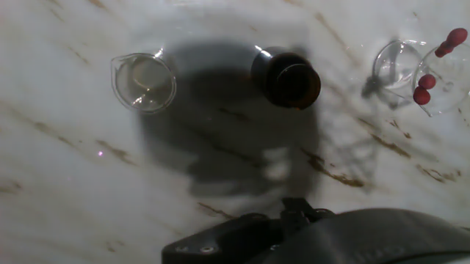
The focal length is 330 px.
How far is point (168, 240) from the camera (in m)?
0.461
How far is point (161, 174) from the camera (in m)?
0.427
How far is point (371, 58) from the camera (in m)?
0.409
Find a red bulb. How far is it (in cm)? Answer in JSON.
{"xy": [421, 96], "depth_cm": 29.8}
